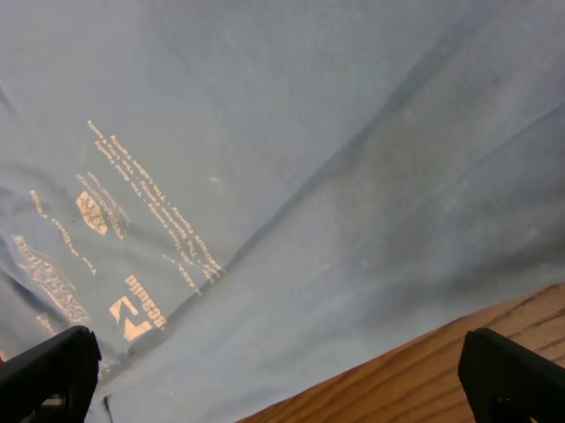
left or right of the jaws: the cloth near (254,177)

Left

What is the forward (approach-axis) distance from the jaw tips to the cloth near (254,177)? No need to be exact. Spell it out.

Six inches

